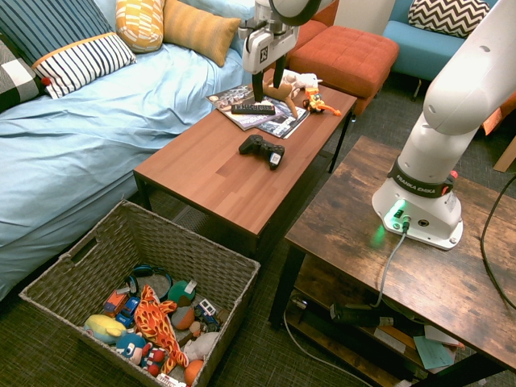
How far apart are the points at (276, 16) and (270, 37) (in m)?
0.122
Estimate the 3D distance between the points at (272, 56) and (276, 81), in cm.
12.0
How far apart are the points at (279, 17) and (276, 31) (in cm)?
12.3
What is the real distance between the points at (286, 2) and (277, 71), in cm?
29.5
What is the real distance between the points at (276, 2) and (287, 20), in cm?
3.4
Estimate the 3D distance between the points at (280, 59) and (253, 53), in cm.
15.2
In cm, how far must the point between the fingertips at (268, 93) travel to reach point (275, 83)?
4.1
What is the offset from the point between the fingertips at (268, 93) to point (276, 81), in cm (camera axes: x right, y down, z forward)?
2.4, -3.4, 1.1
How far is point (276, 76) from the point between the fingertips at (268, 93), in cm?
5.1
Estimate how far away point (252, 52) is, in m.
0.674
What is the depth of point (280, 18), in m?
0.569
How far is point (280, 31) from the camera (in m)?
0.684
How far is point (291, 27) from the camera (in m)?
0.583
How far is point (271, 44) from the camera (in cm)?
71.5
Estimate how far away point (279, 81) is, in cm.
84.8
